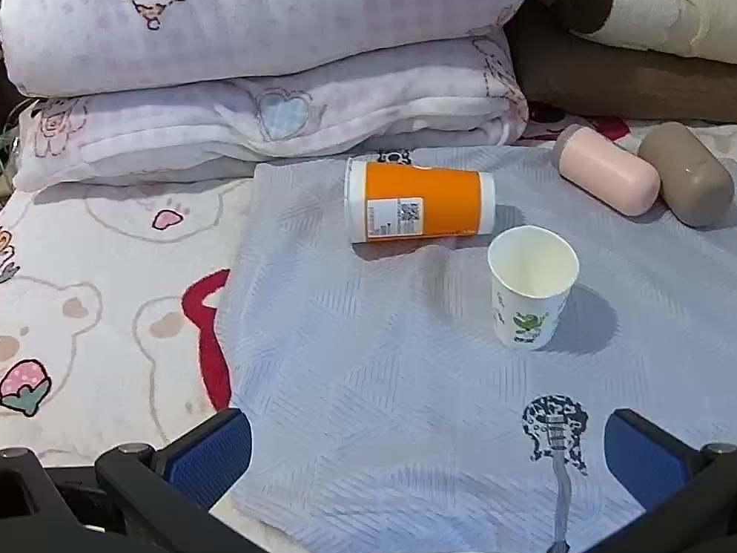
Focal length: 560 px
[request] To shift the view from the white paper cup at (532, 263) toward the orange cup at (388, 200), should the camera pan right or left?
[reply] Left
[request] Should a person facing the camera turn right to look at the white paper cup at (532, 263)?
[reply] No
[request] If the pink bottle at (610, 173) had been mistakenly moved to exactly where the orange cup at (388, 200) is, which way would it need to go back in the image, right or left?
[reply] Right
